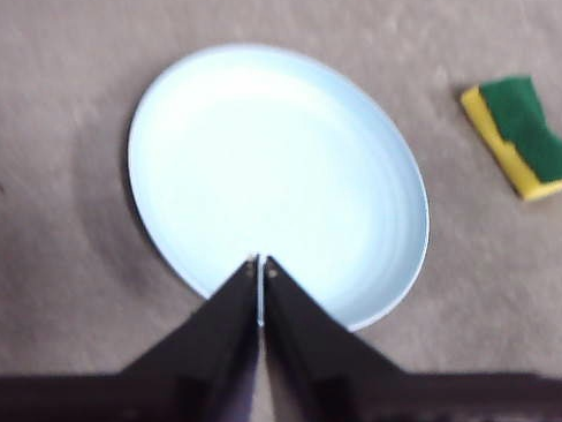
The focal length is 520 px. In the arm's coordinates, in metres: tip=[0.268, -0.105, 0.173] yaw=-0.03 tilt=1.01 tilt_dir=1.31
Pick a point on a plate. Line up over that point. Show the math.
Plate: at (260, 155)
Where the gripper would land: (152, 401)
Error right in the image ≈ 0.053 m
Error up in the image ≈ 0.154 m
Image right, in the arm's axes = (cos(yaw), sin(yaw)) = (cos(-0.03), sin(-0.03)) = (1.000, -0.030)
Image up, in the arm's axes = (-sin(yaw), cos(yaw)) = (0.030, 1.000)
Move = error right * image right + error up * image up = 0.053 * (1.000, -0.030) + 0.154 * (0.030, 1.000) = (0.058, 0.152) m
New position = tip + move = (0.268, -0.105) + (0.058, 0.152) = (0.326, 0.047) m
Distance to move = sqrt(0.058^2 + 0.152^2) = 0.163 m
Lined up before moving (within 0.02 m)? 0.163 >= 0.02, so no
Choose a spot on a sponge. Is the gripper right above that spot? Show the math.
Sponge: at (540, 164)
Where the gripper would land: (152, 401)
Error right in the image ≈ 0.281 m
Error up in the image ≈ 0.184 m
Image right, in the arm's axes = (cos(yaw), sin(yaw)) = (cos(-0.03), sin(-0.03)) = (1.000, -0.030)
Image up, in the arm's axes = (-sin(yaw), cos(yaw)) = (0.030, 1.000)
Move = error right * image right + error up * image up = 0.281 * (1.000, -0.030) + 0.184 * (0.030, 1.000) = (0.287, 0.176) m
New position = tip + move = (0.268, -0.105) + (0.287, 0.176) = (0.555, 0.071) m
Distance to move = sqrt(0.287^2 + 0.176^2) = 0.337 m
Lined up (within 0.02 m)? 0.337 >= 0.02, so no
